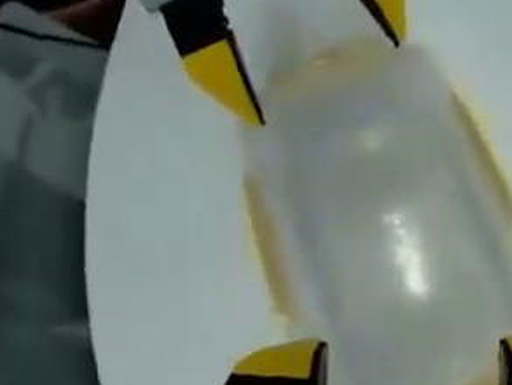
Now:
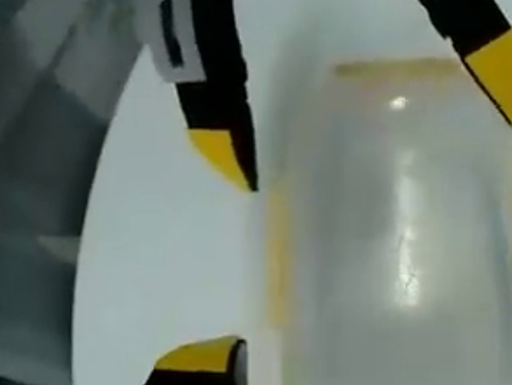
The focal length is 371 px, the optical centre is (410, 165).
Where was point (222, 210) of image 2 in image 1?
[213, 230]
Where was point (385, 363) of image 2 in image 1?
[400, 326]
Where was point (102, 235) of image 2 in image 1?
[108, 290]
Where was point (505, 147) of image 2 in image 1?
[457, 99]
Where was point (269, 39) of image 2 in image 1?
hidden
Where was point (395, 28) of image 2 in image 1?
[329, 21]
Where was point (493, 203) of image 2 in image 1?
[459, 152]
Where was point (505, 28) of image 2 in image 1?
moved
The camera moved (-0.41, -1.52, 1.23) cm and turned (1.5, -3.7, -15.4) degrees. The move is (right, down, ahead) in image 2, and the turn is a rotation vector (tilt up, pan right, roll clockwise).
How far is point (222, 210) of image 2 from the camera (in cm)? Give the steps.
Same point in image 1: (213, 230)
Lens distortion: too large to triangulate
Depth ≈ 22.2 cm
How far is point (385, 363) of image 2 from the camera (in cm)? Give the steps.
Same point in image 1: (400, 326)
Lens distortion: too large to triangulate
Depth ≈ 18.5 cm
